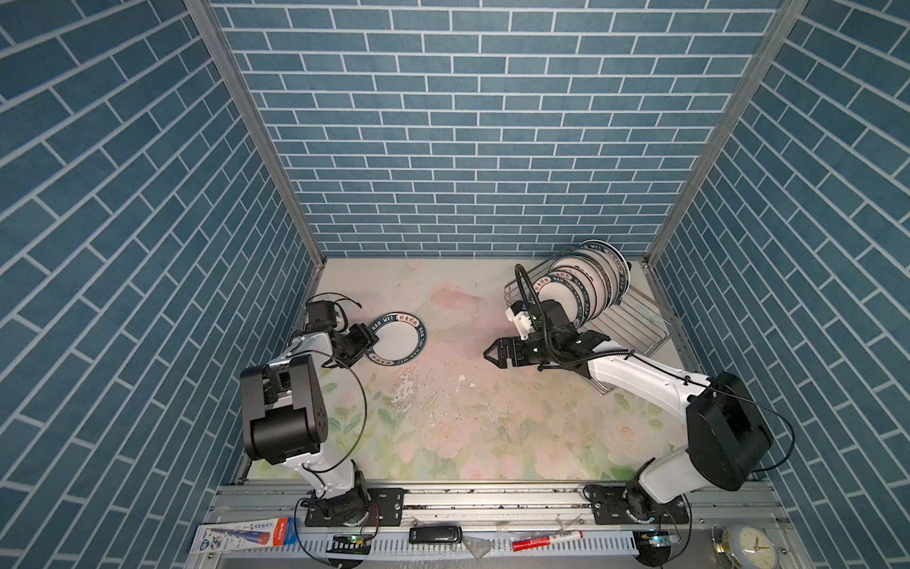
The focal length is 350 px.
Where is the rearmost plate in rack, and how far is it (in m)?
(599, 241), 1.006 m
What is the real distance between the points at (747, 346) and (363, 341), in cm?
93.2
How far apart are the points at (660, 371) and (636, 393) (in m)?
0.06
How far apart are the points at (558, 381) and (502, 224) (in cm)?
52.8
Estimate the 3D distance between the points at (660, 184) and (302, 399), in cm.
108.7
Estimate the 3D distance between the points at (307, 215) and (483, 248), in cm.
58.9
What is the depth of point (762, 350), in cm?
80.0
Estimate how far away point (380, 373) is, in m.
0.96
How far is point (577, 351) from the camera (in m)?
0.62
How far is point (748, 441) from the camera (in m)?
0.46
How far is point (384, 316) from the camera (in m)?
1.05
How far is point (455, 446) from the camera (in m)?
0.84
